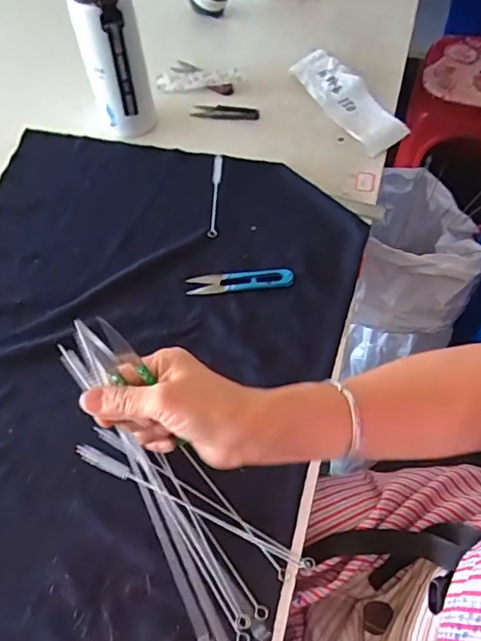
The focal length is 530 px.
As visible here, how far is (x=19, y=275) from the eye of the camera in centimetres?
65.6

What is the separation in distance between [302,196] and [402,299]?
255mm

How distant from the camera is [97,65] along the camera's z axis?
747 millimetres

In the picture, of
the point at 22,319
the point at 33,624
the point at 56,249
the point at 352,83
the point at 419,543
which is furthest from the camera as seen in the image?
the point at 352,83

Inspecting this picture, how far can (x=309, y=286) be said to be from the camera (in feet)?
2.012

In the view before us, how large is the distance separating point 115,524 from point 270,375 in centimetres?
21.0

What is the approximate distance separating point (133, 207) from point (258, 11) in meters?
0.602

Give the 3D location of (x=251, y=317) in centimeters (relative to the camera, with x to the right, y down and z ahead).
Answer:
(1.3, -0.2, 58.3)

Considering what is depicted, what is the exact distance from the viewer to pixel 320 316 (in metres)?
0.583

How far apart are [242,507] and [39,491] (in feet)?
0.621

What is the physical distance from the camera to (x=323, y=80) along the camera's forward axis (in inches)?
33.95

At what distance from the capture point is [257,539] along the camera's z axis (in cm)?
44.3

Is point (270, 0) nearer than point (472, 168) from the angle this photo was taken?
Yes

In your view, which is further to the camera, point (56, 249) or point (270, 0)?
point (270, 0)

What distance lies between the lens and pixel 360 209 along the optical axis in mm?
691

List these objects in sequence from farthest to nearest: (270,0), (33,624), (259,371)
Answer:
(270,0) → (259,371) → (33,624)

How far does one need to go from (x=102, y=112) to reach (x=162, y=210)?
0.199 metres

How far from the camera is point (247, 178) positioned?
73.9 cm

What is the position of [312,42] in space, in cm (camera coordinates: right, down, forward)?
(13.6, -51.2, 104.0)

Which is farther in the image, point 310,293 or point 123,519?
point 310,293

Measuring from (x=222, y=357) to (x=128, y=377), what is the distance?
215mm

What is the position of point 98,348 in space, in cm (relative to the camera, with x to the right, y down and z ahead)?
(-9.2, 1.9, 35.4)

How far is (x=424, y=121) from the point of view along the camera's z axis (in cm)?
121.4
